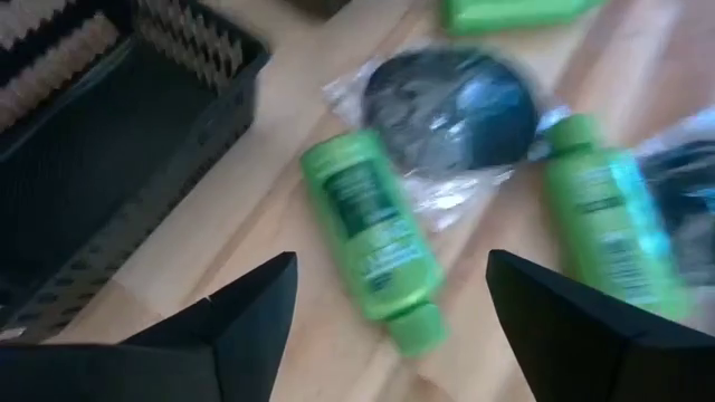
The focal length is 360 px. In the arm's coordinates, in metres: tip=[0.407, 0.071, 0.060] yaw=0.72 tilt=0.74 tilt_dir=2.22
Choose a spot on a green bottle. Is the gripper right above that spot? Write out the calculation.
Green bottle: pixel (369, 233)
Spot straight below the gripper: (383, 284)
Offset right in the picture ≈ -0.006 m
Offset up in the picture ≈ 0.020 m
Picture right, in the arm's axes = (cos(yaw), sin(yaw)) = (cos(0.72), sin(0.72)) = (0.752, 0.659)
Picture up, in the arm's axes = (-sin(yaw), cos(yaw)) = (-0.659, 0.752)
Move = offset right × picture right + offset up × picture up = -0.006 × (0.752, 0.659) + 0.020 × (-0.659, 0.752) = (-0.018, 0.011) m
New position = tip + move = (0.407, 0.071) + (-0.018, 0.011) = (0.389, 0.082) m
Length of the move = √((-0.018)² + 0.011²) = 0.021 m
Lined up (within 0.02 m)? 0.021 ≥ 0.02, so no
